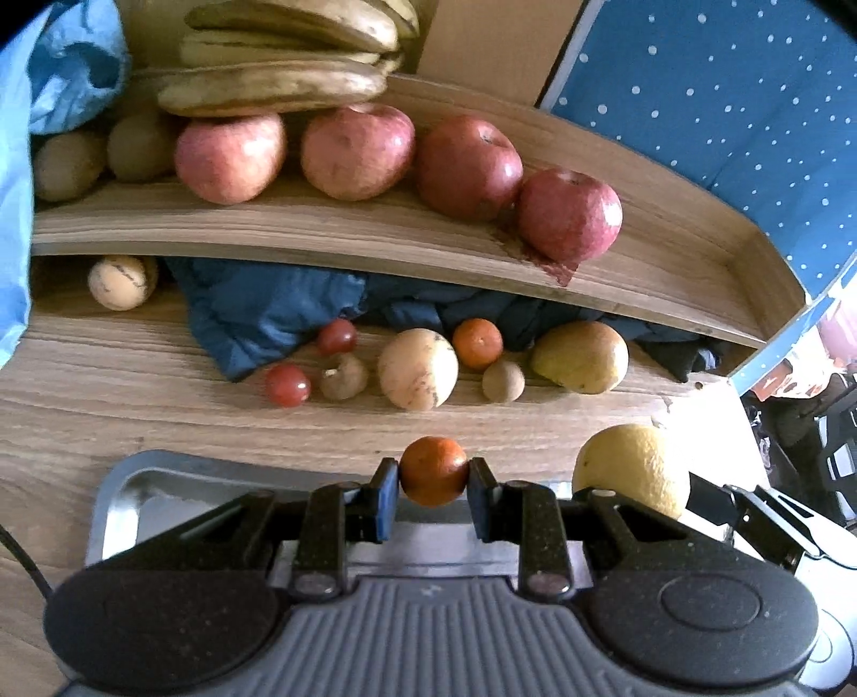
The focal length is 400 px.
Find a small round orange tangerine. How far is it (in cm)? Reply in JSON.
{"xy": [434, 471], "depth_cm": 13.5}
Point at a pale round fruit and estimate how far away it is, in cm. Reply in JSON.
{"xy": [418, 369], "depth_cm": 21.5}
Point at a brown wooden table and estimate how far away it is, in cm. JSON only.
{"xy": [107, 386], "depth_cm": 18.5}
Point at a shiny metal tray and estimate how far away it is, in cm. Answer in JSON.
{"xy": [140, 494], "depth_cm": 15.7}
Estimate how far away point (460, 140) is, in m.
0.202
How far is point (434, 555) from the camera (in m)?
0.194
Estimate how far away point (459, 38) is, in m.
0.193
